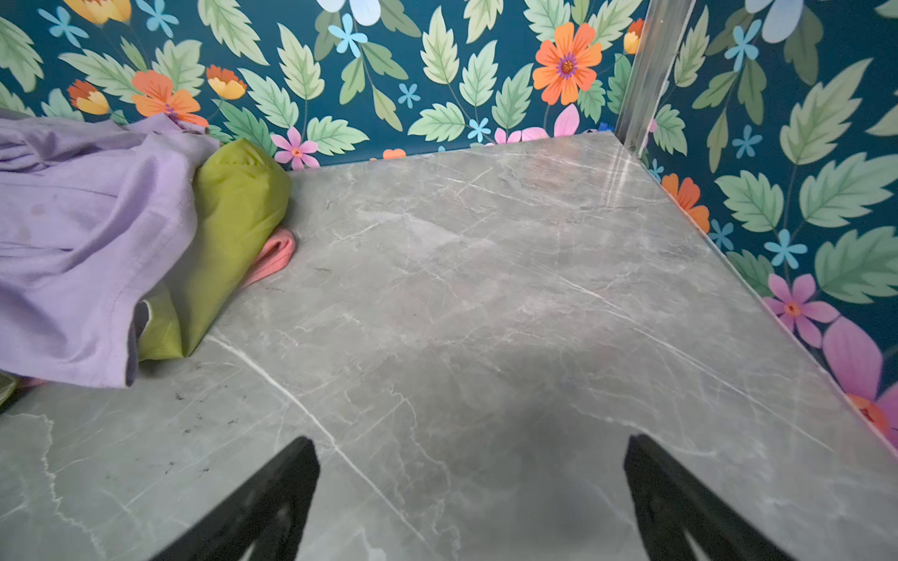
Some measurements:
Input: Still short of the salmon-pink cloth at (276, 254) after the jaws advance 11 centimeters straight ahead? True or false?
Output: True.
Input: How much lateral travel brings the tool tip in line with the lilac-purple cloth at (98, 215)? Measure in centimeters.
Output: Left by 29.1 centimeters.
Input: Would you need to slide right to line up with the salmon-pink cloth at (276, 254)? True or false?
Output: False.
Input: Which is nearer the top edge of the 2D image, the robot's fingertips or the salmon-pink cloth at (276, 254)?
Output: The salmon-pink cloth at (276, 254).
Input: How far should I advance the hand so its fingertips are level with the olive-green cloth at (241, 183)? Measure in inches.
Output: Roughly 9.4 inches.
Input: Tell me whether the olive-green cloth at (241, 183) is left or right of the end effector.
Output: Left.
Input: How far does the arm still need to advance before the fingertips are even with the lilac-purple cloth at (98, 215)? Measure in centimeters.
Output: Roughly 18.3 centimeters.
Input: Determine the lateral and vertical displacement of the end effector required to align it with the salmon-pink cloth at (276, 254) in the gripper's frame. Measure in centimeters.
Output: Left by 18.4 centimeters / down by 3.6 centimeters.
